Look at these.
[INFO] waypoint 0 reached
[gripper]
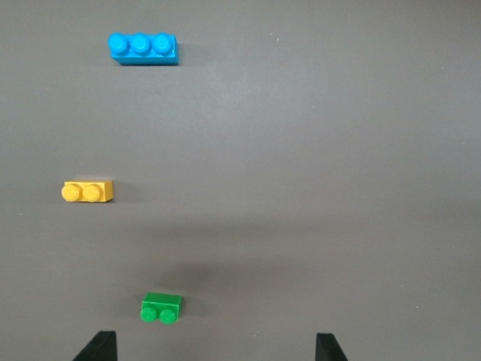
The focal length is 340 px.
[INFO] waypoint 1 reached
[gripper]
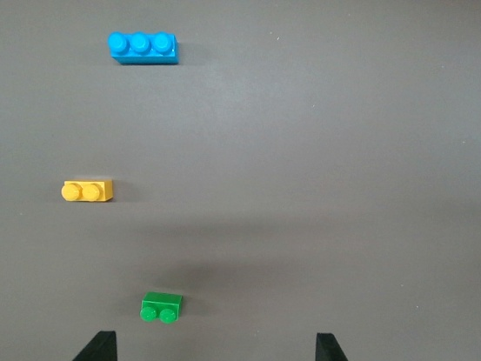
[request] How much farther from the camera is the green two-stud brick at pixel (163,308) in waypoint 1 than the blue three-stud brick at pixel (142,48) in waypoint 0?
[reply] 8.3 cm
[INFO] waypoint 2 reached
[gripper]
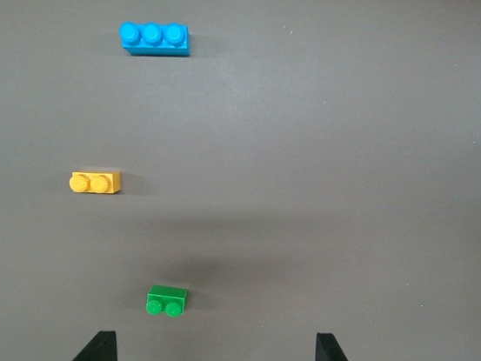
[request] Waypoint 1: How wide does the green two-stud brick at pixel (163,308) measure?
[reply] Approx. 6.6 cm
